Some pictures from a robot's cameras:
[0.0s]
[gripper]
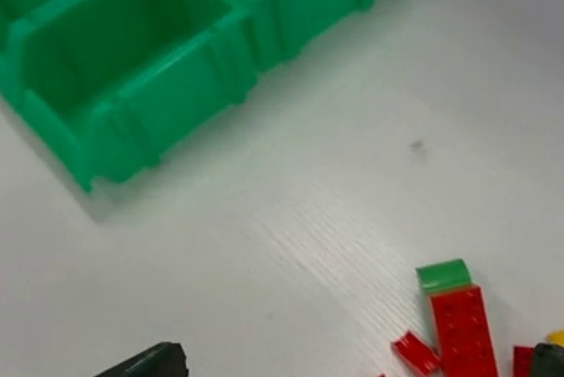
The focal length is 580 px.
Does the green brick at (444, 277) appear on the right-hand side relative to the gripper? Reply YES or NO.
YES
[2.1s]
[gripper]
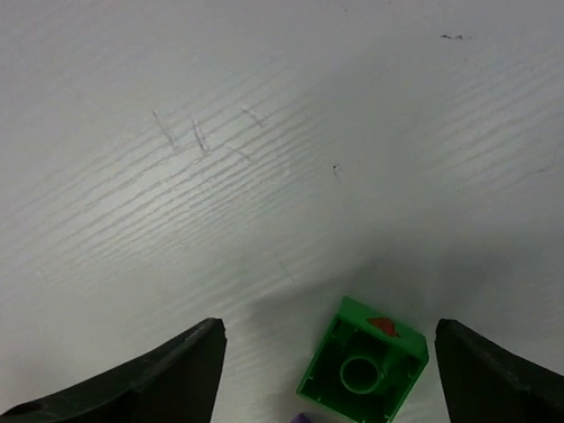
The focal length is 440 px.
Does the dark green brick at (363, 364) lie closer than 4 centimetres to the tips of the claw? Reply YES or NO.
YES
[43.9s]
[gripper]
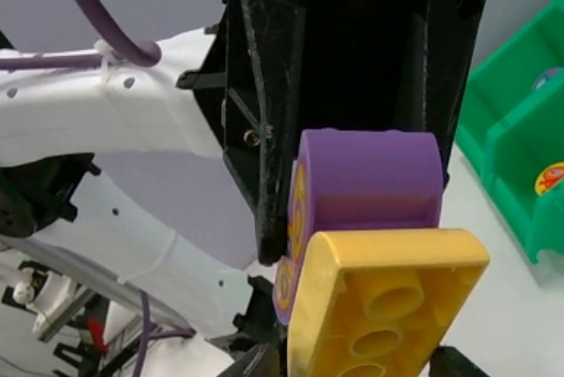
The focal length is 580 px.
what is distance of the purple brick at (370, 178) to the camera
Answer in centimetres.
The purple brick at (370, 178) sits about 12.7 centimetres away.
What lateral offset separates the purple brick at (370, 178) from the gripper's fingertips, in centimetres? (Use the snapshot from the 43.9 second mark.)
Maybe 0.4 centimetres to the right.
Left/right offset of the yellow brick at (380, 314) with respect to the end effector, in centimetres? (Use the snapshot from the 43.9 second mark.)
Approximately 0.6 centimetres to the right.
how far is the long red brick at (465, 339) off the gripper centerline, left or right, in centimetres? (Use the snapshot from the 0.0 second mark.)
My estimate is 6.6 centimetres to the right.
